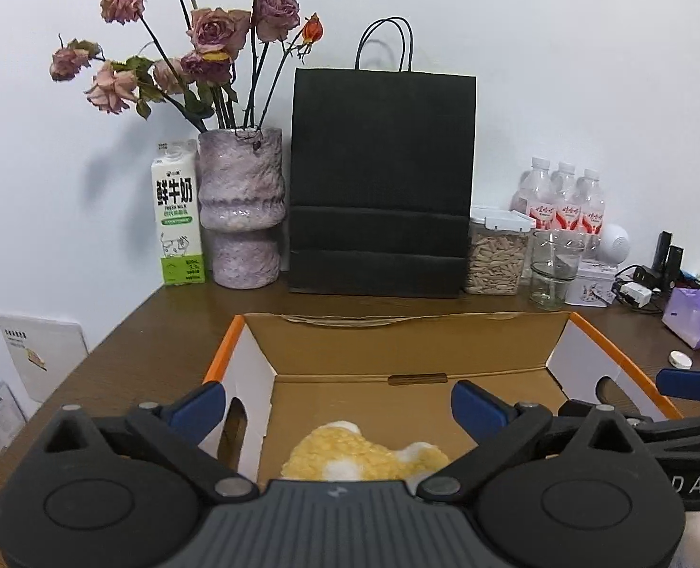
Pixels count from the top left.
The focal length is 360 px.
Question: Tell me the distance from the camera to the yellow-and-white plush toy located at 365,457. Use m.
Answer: About 0.174 metres

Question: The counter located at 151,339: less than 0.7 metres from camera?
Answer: Yes

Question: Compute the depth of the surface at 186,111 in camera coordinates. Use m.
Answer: About 0.412 metres

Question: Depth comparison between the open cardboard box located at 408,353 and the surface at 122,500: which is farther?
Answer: The open cardboard box located at 408,353

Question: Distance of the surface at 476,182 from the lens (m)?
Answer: About 0.571 metres

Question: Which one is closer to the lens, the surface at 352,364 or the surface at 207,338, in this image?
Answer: The surface at 352,364

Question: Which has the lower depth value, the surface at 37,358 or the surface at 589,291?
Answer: The surface at 589,291

